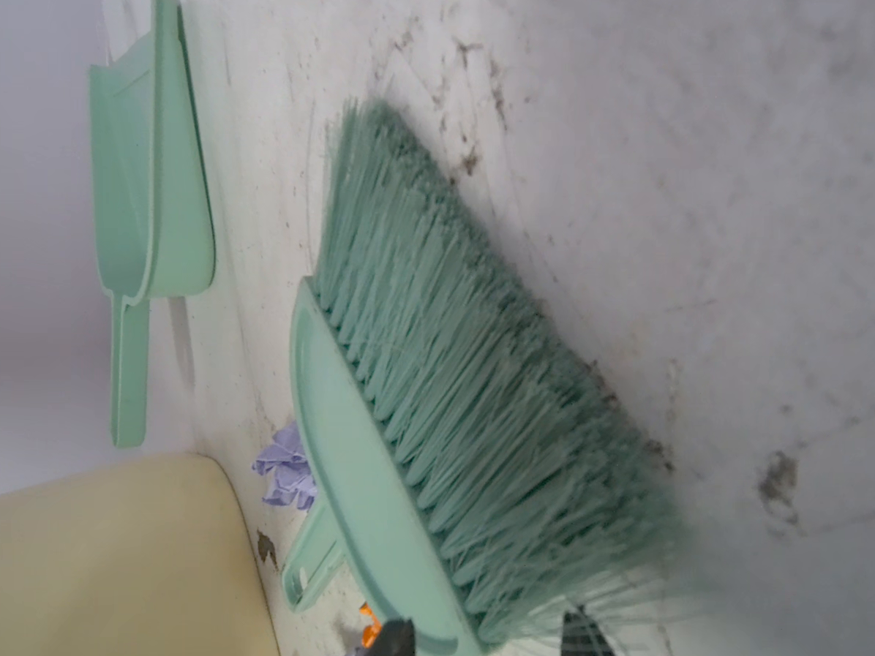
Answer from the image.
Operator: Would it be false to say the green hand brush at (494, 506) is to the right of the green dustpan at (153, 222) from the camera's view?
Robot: No
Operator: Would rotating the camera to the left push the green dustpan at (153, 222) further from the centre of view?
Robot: No
